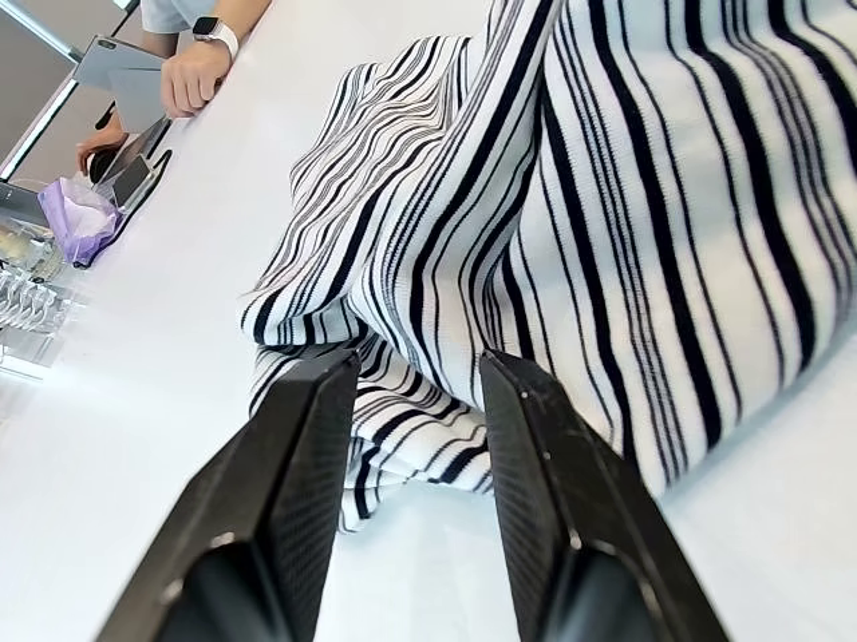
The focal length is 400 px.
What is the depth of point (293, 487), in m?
0.061
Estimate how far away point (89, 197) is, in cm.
57.4
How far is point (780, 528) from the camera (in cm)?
9.0
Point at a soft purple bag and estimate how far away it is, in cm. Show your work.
Location: (82, 217)
Opposite edges: (63, 178), (98, 248)
Size in pixels = sqrt((98 - 63)**2 + (248 - 178)**2) = 78 px
Actual size ~ 11.3 cm
Depth = focal length * actual size / size in pixels = 400 * 11.3 / 78 = 57.9 cm
